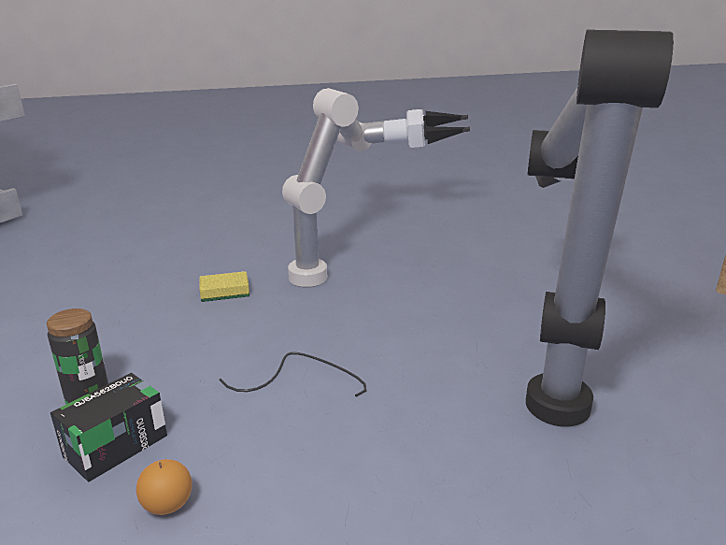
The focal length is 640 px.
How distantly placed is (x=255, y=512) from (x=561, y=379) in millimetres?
459

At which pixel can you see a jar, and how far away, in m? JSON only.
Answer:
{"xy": [76, 352], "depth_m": 0.917}

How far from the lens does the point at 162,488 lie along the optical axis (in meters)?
0.76

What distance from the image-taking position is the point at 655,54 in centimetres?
60.2

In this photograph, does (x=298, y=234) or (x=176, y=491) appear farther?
(x=298, y=234)

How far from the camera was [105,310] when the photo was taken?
48.85 inches

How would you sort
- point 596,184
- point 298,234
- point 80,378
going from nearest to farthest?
point 596,184 < point 80,378 < point 298,234

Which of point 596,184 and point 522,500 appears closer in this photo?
point 596,184

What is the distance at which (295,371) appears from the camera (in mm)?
1055

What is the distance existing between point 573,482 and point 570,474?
15mm

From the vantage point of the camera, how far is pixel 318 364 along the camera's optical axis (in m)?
1.07

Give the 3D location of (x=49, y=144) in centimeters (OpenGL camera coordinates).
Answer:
(-116.2, 47.5, -235.8)

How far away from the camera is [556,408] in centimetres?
91.4

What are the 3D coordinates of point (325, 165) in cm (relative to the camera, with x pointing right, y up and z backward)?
(-7.4, 21.0, -125.1)

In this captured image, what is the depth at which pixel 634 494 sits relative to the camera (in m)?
0.81

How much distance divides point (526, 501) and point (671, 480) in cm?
20.1

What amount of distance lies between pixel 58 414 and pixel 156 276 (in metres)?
0.57

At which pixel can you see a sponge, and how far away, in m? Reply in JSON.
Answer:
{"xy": [223, 286], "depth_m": 1.268}

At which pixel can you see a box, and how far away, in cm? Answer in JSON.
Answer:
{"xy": [109, 425], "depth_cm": 83.3}

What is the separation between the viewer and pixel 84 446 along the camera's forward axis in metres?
0.81
